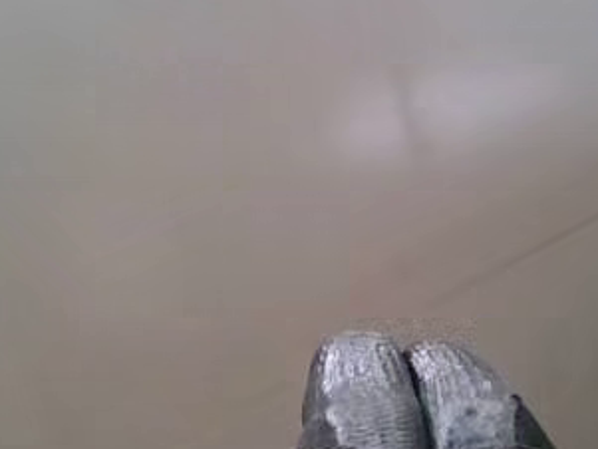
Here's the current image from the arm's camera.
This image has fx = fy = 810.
Distance of pixel [461, 297] from the lens? I need it in inches. Leave out the unit. 16.7
I'm wondering how far pixel [362, 114] is from pixel [396, 179]. I need it in inches. Leave out the unit. 1.5
Pixel [148, 100] is how far from the camera? I need it in inches. Leave out the unit. 13.3
What distance is pixel [396, 179] from the camera at? I need it in inches. Leave out the unit. 15.5
Tell me how far into the scene pixel [392, 98] sits, measured from the camera. I need it in inches. Leave out the unit. 15.3
Say the depth of pixel [235, 30]. I need it in inches. Leave out the unit. 13.7
Please compute the straight-line distance between pixel [148, 100] and pixel [461, 297]. I need it in inches. Leave out the unit. 7.6
how far away is pixel [235, 30] from pixel [195, 398]
I need it in inches. Leave out the unit. 6.4
